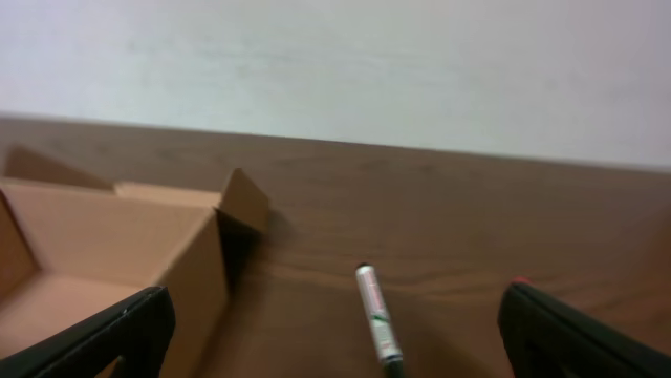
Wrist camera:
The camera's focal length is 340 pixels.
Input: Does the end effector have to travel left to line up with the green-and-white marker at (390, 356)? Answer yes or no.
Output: No
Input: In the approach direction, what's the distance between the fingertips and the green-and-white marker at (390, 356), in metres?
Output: Roughly 0.105 m
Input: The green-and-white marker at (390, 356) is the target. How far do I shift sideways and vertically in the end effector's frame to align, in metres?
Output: Right by 0.042 m; down by 0.147 m
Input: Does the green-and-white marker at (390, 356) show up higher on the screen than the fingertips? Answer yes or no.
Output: No
